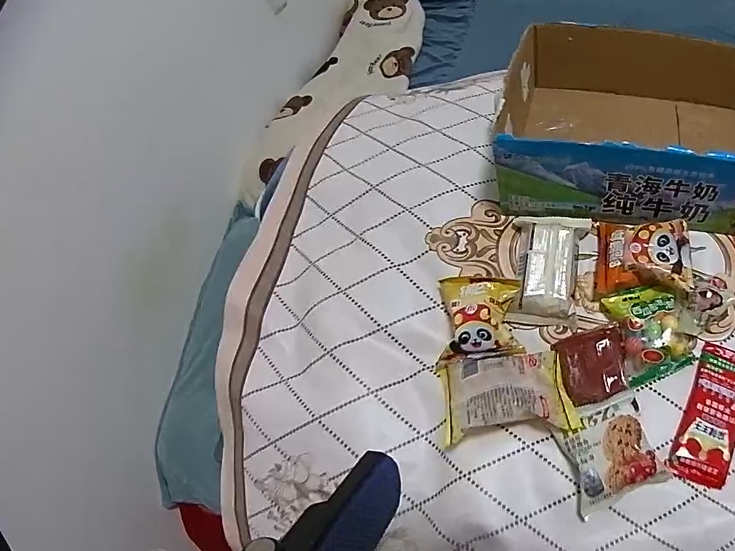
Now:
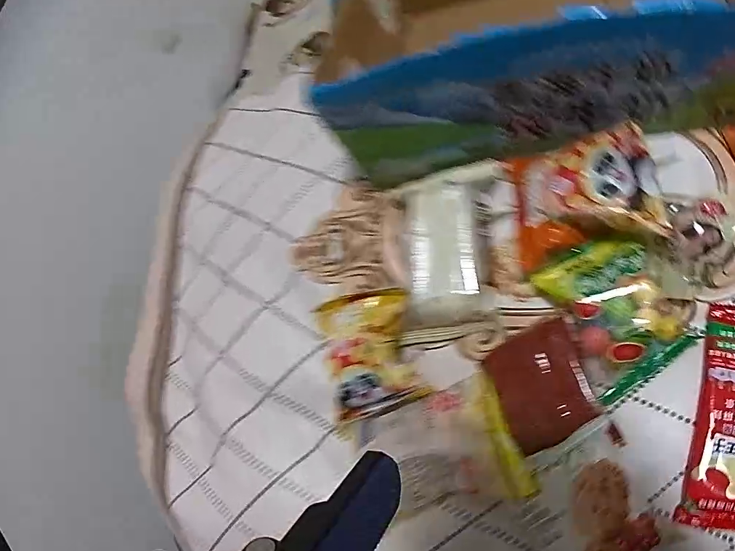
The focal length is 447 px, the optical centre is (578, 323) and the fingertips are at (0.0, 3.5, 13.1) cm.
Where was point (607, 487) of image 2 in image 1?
[629, 430]
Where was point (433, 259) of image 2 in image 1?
[543, 270]
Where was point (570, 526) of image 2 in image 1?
[601, 452]
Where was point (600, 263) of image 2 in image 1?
[646, 300]
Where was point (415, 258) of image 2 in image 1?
[531, 266]
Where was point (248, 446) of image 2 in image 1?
[348, 364]
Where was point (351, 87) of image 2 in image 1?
[522, 143]
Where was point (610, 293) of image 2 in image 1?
[650, 319]
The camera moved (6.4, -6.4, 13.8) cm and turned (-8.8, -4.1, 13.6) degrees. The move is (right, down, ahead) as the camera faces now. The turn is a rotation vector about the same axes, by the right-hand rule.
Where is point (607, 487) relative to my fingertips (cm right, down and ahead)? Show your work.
Same point in image 1: (629, 430)
Lens distortion: small
With the camera's turn undone = (629, 430) rotated by (8.8, 4.1, -13.6) degrees = (676, 342)
Shift in y = 342 − 487 = -145 px
Pixels from centre = 342 − 323 = 19 px
Depth = (focal length × move down − pixels from centre × move ahead) ÷ shift = (447 × (-6.4) − 19 × 13.8) ÷ (-145) = (-2860.8 − 262.2) ÷ (-145) = -3123 ÷ (-145) = 21.5 cm
Right of the camera ≈ 1.5 cm
Down from the camera ≈ 8.3 cm
From the fingertips = (right, down, depth) − fingertips = (1.5, 8.3, 21.5) − (0.0, 3.5, 13.1) = (1.5, 4.8, 8.4) cm
If I closed now, would that point be between the fingertips? no
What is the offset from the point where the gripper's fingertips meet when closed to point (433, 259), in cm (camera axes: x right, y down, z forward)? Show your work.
Same point in image 1: (543, 270)
Lens distortion: small
With the camera's turn undone = (543, 270) rotated by (8.8, 4.1, -13.6) degrees = (554, 206)
Shift in x = 554 − 433 = 121 px
Pixels from centre = 554 − 578 = -24 px
Depth = (focal length × move right − pixels from centre × move ahead) ÷ shift = (447 × 6.4 − (-24) × 13.8) ÷ 121 = (2860.8 − (-331.2)) ÷ 121 = 3192 ÷ 121 = 26.4 cm
Right of the camera ≈ -9.0 cm
Down from the camera ≈ -3.9 cm
From the fingertips = (right, down, depth) − fingertips = (-9.0, -3.9, 26.4) − (0.0, 3.5, 13.1) = (-9.0, -7.4, 13.3) cm
If I closed now, would that point be between the fingertips? no
